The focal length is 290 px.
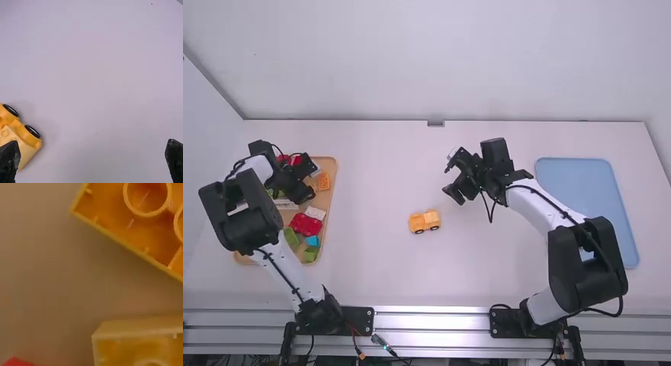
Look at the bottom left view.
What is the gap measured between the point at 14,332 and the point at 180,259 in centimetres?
7.0

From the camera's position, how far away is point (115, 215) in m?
0.09

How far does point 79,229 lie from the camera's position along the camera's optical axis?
0.11 meters

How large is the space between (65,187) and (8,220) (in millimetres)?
24

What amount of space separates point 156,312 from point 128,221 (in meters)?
0.04

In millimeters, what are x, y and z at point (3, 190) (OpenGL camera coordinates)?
(-31, 30, -111)

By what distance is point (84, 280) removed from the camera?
0.351 ft

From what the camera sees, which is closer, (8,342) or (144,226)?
(144,226)

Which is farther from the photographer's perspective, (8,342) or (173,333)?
(8,342)

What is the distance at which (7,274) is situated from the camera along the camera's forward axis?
11.4cm

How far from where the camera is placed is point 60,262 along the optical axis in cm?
10.8

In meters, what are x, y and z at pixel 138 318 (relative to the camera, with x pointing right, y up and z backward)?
(0.017, -0.016, -0.102)

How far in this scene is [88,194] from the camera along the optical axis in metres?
0.08

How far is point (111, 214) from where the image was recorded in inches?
3.42

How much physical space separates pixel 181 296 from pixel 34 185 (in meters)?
0.07

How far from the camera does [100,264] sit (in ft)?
0.34

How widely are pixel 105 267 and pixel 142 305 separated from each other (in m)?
0.02

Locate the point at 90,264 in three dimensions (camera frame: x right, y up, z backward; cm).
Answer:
(0.0, 0.3, -10.6)

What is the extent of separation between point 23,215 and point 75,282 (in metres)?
0.03

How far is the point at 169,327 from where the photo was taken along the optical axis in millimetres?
84

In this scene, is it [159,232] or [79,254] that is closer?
[159,232]
